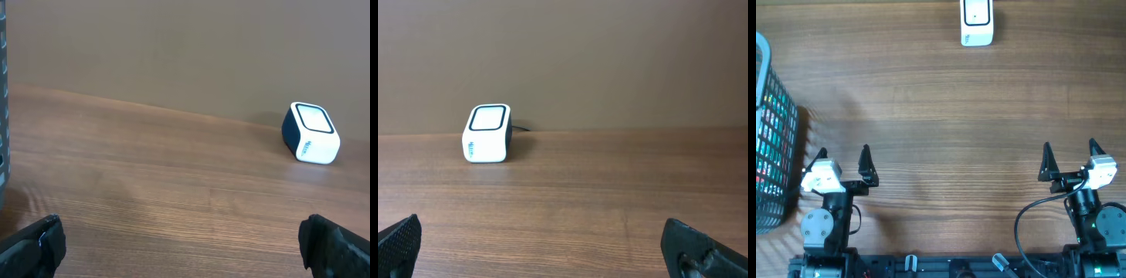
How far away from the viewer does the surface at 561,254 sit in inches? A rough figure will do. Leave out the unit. 12
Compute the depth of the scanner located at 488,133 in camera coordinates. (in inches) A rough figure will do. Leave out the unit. 19
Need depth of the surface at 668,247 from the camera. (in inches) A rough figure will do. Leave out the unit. 4
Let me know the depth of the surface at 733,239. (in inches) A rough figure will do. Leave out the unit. 13
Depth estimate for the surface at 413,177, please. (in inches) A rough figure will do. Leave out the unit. 18
